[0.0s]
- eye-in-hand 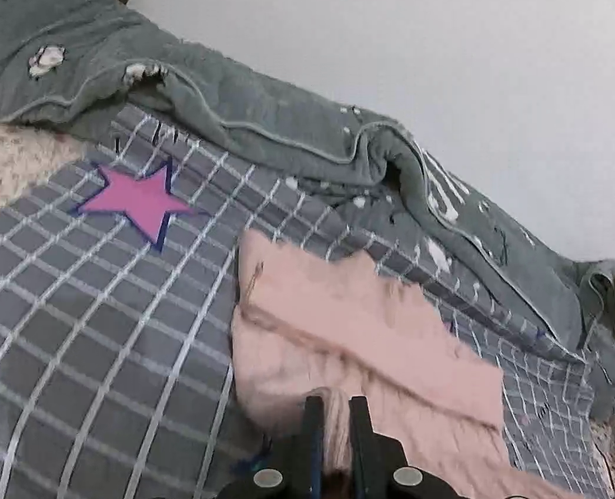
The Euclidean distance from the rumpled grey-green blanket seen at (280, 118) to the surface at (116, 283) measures 388mm.
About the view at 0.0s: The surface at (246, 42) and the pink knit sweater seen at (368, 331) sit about 834mm from each other.
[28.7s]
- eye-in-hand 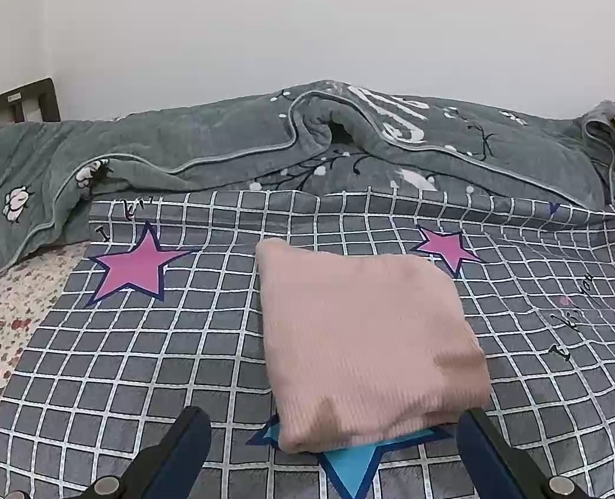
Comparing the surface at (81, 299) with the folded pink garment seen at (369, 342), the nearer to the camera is the folded pink garment seen at (369, 342).
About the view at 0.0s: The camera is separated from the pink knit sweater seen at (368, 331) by 385mm.
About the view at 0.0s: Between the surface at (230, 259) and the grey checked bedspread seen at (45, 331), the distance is 230mm.
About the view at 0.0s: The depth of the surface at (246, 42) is 848mm.
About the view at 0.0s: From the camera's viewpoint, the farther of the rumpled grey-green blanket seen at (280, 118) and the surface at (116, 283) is the rumpled grey-green blanket seen at (280, 118).
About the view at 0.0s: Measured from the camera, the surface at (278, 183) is 518mm away.
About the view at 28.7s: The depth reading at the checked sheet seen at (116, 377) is 321mm.
